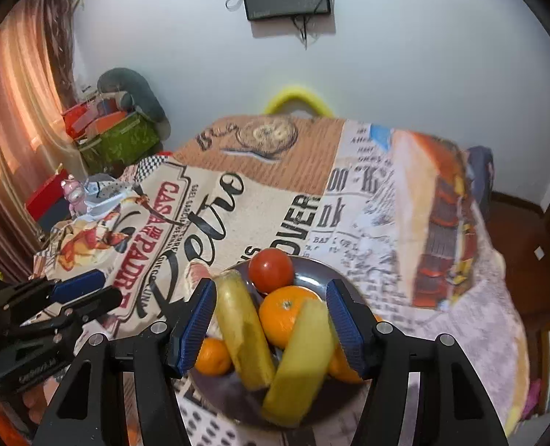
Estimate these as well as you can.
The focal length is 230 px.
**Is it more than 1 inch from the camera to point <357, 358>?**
Yep

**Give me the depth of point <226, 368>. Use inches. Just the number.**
6.6

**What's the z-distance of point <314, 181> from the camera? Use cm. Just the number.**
37.5

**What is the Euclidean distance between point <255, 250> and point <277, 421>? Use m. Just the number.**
0.211

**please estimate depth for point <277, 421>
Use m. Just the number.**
0.122

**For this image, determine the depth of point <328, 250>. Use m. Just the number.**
0.281

